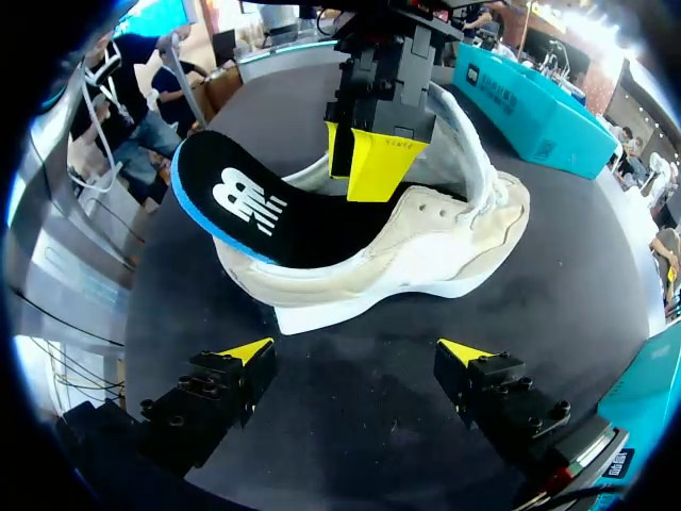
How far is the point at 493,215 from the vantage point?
6.09 inches

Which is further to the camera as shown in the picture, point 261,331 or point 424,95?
point 261,331

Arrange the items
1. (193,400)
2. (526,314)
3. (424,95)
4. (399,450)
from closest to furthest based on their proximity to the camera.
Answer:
(193,400), (424,95), (399,450), (526,314)

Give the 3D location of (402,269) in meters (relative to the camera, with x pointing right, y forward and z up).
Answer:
(0.028, 0.131, -0.005)

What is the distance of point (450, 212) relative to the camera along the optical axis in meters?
0.111

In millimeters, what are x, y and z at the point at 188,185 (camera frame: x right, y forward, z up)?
(-71, 72, 33)

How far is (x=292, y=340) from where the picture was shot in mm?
183

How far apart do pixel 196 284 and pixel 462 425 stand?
307 millimetres

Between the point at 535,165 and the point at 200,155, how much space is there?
18.49 inches

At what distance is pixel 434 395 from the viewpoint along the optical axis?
0.514 ft

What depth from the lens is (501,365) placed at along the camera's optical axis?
0.210 feet

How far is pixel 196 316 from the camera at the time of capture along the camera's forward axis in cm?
19.2

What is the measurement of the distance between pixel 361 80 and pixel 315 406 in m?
0.229

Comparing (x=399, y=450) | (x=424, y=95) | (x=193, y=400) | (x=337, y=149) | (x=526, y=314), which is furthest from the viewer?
(x=526, y=314)

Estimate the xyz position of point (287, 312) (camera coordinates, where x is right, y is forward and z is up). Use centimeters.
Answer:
(-5.1, 16.1, -3.8)

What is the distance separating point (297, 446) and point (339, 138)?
233 mm

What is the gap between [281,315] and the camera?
0.164 m

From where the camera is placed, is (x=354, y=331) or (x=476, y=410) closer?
(x=476, y=410)

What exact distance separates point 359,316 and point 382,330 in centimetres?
2.4

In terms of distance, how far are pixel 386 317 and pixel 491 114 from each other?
0.462 meters

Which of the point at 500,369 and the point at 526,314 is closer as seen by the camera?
the point at 500,369

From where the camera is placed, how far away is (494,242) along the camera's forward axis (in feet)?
0.532

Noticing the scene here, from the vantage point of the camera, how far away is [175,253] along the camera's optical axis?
228mm
